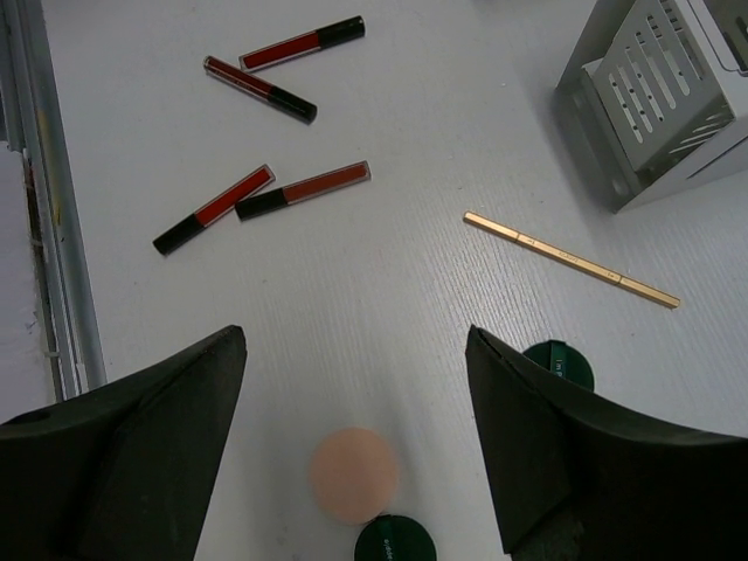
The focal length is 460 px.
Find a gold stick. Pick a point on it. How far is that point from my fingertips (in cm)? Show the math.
Where the fingertips would meet: at (354, 338), depth ≈ 14.9 cm
Gold stick: at (569, 260), depth ≈ 31.4 cm
Forward = object depth - fingertip depth = 31.4 - 14.9 = 16.5 cm
Right of the fingertips ≈ 14.1 cm
Down from the fingertips ≈ -3.5 cm
Distance = sqrt(forward^2 + right^2 + down^2) = sqrt(16.5^2 + 14.1^2 + (-3.5)^2) = 22.0 cm
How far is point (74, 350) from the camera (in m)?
0.345
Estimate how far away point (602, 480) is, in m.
0.063
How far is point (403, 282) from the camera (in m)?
0.327
